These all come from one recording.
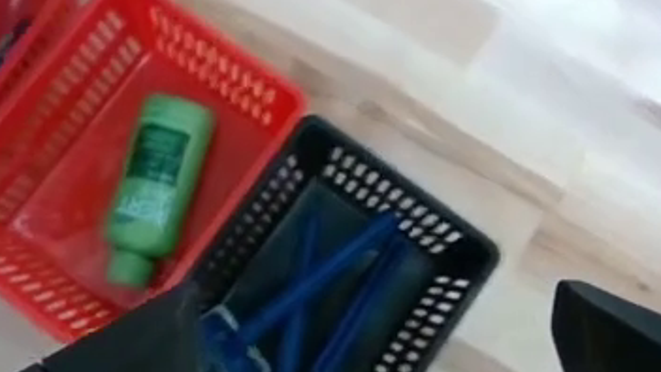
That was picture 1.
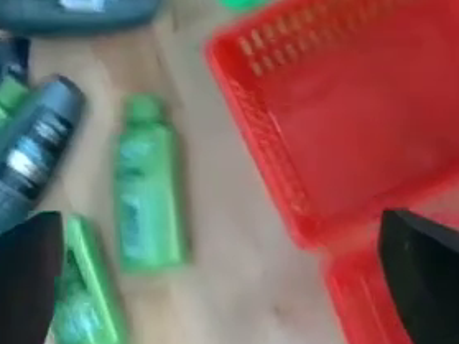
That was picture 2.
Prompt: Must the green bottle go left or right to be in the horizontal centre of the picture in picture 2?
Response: right

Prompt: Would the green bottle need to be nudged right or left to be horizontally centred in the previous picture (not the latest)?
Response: right

